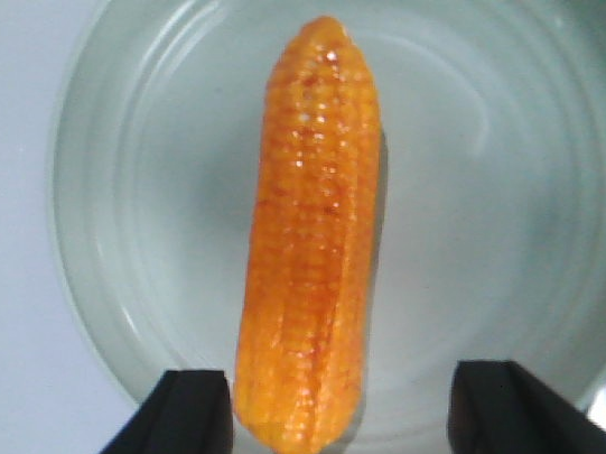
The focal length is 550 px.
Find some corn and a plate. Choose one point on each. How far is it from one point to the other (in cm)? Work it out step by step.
Corn: at (301, 339), depth ≈ 16.6 cm
Plate: at (528, 195), depth ≈ 18.5 cm
Difference across the image ≈ 8.7 cm
Depth difference = 18.5 - 16.6 = 1.9 cm
Straight-line distance = √(difference across the image² + depth difference²) = √(8.7² + 1.9²) = 8.9 cm
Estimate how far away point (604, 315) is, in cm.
16.6
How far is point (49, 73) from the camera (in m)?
0.230
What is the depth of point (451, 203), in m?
0.191
